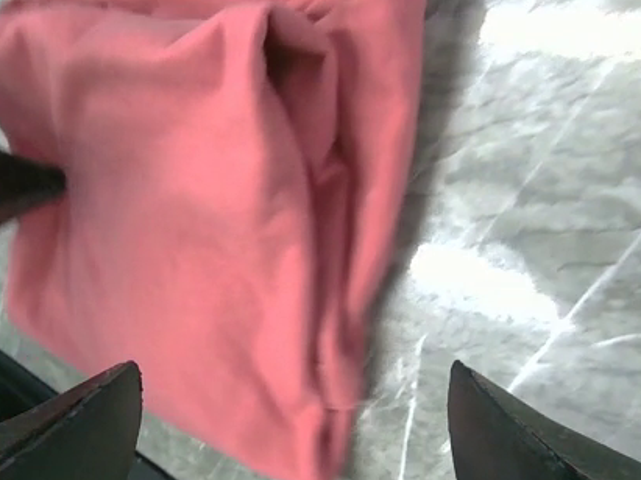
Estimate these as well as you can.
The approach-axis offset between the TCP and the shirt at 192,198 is 0.117 m.
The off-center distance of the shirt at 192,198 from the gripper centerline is 0.046 m to the left.
